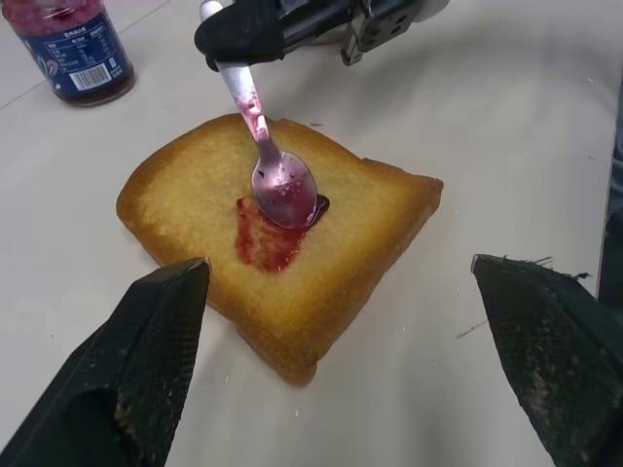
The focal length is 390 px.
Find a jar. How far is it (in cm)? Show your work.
Location: (70, 38)
Edges: (35, 60), (111, 25)
Apparent size = sqrt((111 - 35)^2 + (60 - 25)^2) = 84 px
Actual size: about 5.4 cm
Distance from the camera = focal length * actual size / apparent size = 390 * 5.4 / 84 = 25.1 cm
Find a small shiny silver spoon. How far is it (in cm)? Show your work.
Location: (282, 180)
Edges: (221, 63), (304, 227)
Apparent size = sqrt((304 - 221)^2 + (227 - 63)^2) = 184 px
Actual size: about 8.5 cm
Distance from the camera = focal length * actual size / apparent size = 390 * 8.5 / 184 = 18.0 cm
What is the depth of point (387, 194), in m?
0.180
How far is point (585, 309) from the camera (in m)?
0.066
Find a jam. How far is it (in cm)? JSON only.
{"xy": [267, 245], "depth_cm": 16.4}
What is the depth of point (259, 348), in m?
0.145
